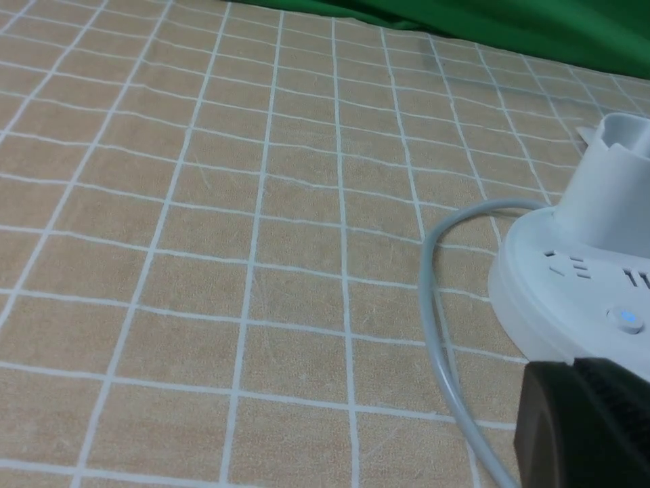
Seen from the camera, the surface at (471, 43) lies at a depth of 25.1in.
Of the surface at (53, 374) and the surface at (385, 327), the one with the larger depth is the surface at (385, 327).
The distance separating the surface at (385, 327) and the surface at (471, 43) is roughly 17.3in.
